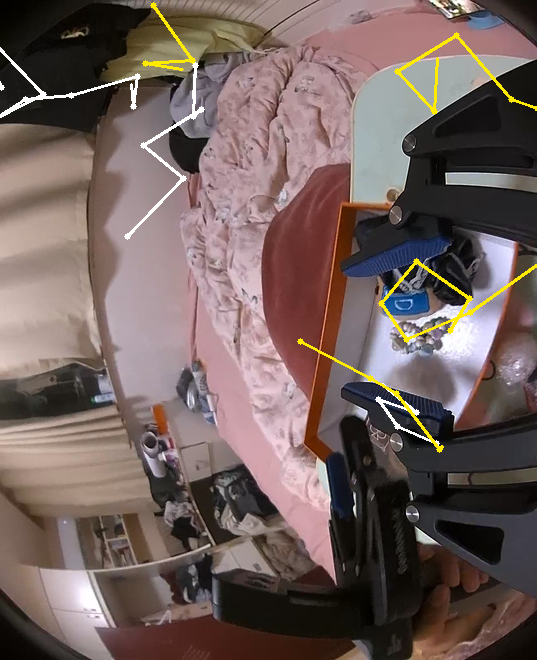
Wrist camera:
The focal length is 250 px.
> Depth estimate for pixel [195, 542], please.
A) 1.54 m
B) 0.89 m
A
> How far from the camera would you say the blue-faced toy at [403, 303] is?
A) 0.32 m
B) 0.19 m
B
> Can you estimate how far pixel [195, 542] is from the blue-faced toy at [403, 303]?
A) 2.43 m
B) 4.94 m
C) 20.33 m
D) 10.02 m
A
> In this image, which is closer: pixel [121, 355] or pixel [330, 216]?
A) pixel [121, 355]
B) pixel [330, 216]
B
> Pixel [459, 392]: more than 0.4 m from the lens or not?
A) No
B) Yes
A
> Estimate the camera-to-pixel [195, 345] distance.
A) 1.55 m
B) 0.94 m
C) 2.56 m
A
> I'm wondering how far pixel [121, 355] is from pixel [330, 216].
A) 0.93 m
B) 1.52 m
B
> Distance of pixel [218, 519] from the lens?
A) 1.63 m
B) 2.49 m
A
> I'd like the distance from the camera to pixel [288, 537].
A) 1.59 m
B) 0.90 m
A
